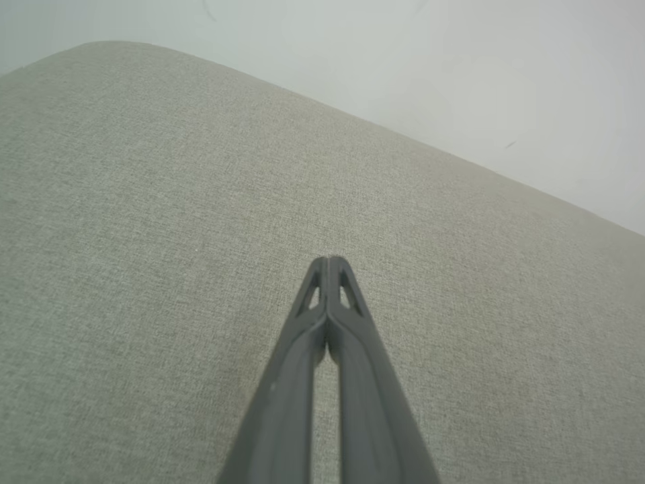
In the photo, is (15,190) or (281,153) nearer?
(15,190)

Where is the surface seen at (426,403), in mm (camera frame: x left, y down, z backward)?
(-56, 88, -179)

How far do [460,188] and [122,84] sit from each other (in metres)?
0.348

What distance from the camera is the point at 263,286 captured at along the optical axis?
19.0 cm

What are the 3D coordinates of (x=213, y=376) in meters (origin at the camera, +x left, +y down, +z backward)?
(0.052, 0.064, -0.156)

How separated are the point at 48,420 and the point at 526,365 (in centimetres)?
26.2

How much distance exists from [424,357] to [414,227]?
110 mm

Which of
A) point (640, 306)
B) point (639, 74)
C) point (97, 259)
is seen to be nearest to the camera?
point (97, 259)

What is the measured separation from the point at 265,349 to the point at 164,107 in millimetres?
231

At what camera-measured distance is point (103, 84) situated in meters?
0.282

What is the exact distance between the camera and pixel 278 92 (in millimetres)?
383

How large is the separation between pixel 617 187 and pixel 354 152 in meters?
0.642

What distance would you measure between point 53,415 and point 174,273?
7.8 centimetres

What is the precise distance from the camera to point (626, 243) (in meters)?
0.432

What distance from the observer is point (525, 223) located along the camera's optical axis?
13.55 inches

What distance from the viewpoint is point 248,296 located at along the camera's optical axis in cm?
18.4

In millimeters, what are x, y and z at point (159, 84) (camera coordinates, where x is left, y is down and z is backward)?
(157, -152, -305)

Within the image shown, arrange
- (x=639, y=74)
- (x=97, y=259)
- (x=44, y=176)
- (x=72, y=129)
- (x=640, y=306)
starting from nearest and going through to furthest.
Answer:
(x=97, y=259), (x=44, y=176), (x=72, y=129), (x=640, y=306), (x=639, y=74)

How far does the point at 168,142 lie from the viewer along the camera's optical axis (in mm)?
246

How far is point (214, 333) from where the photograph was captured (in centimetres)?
16.7

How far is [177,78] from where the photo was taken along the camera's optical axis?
32.5cm

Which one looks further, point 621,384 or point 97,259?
point 621,384

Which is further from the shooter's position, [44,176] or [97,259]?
[44,176]
